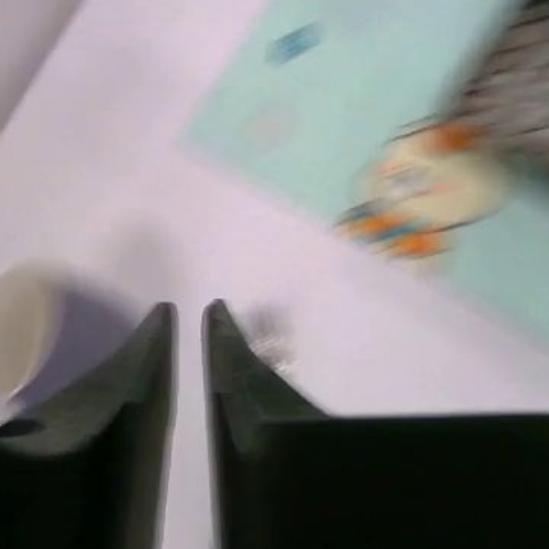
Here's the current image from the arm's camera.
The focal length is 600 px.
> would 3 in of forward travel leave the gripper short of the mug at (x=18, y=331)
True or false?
True.
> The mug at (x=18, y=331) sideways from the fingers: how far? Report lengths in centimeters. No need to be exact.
Left 11 cm.
